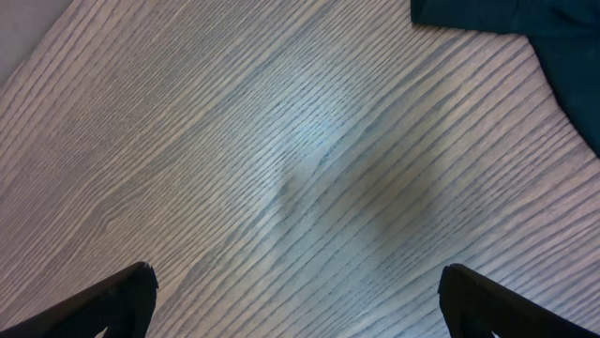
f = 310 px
Question for the scene: gripper goes 200 mm ahead in its facing direction — is the dark cloth located at <559, 23> still beyond it?
[A] Yes
[B] No
-> B
Robot, how far up or down in your own frame do you need to shift to line up with the dark cloth located at <559, 23>?
[A] down by 75 mm
[B] up by 75 mm
-> B
Whether the dark cloth located at <559, 23> is to the gripper's right.
[A] Yes
[B] No
-> A
